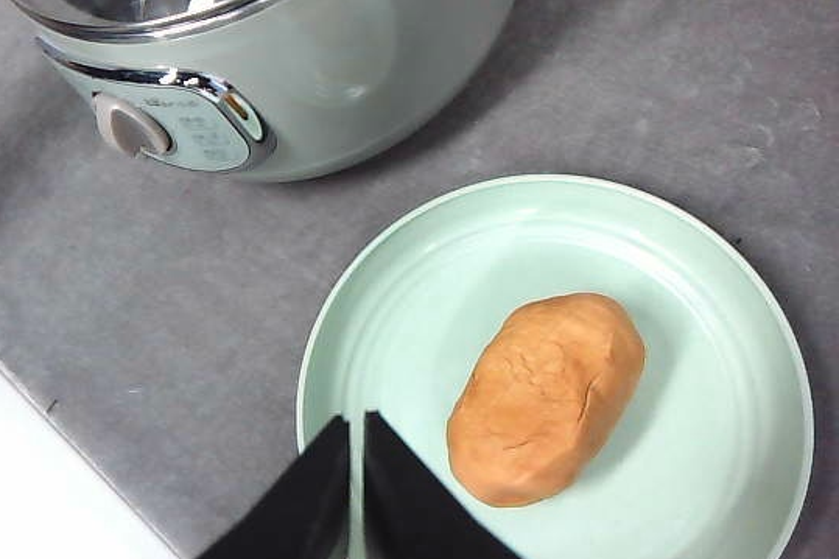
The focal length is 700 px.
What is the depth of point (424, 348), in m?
0.328
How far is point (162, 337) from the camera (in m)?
0.383
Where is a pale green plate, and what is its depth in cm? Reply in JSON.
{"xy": [715, 302], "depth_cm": 28.9}
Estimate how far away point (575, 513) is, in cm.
28.3
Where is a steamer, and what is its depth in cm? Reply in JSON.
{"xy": [265, 38], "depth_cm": 27.5}
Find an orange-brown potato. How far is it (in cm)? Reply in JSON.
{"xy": [544, 396], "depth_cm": 24.8}
